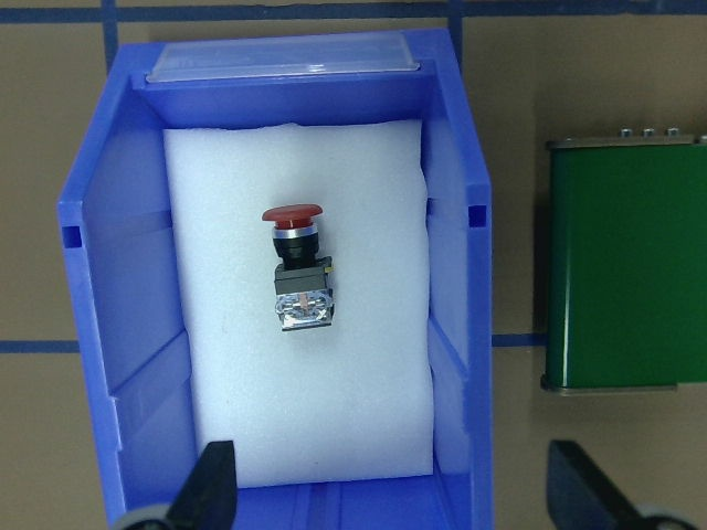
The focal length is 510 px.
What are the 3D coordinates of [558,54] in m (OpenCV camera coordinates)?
(0.141, -0.149, 0.358)

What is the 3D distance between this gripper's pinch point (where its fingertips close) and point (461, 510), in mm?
160

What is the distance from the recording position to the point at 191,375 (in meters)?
0.36

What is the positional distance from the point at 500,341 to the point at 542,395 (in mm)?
58

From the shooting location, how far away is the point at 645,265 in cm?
31.6

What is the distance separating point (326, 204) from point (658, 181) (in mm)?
205

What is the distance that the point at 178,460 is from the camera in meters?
0.34

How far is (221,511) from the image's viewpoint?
131mm

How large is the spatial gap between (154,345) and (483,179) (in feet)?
0.70

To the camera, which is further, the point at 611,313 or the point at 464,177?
the point at 611,313

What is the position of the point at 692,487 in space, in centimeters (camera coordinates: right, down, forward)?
(27.5, 18.1, 41.8)

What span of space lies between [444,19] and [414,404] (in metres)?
0.27

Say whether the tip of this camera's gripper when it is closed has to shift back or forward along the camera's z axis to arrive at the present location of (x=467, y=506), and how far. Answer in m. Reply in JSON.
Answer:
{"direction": "forward", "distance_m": 0.114}

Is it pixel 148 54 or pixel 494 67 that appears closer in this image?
pixel 148 54

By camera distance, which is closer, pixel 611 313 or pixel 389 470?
pixel 611 313

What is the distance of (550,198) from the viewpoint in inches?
12.55

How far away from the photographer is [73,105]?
0.36 meters

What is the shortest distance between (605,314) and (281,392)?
22.3 centimetres

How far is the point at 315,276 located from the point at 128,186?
0.391 feet

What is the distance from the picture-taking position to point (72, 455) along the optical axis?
406 millimetres

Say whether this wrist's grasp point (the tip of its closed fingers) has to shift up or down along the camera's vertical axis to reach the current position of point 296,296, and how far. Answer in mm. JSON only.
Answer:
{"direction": "up", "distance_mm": 39}

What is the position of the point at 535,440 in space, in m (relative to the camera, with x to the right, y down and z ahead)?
(0.142, 0.138, 0.408)

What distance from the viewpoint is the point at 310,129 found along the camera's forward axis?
33.7 cm

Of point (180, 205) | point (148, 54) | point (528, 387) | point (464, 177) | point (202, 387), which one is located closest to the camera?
point (464, 177)

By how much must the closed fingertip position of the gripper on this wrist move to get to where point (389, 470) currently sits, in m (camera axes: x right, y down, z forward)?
(0.012, 0.092, 0.215)

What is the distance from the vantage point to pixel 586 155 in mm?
303

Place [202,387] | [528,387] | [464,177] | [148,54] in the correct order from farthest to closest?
[528,387]
[202,387]
[148,54]
[464,177]
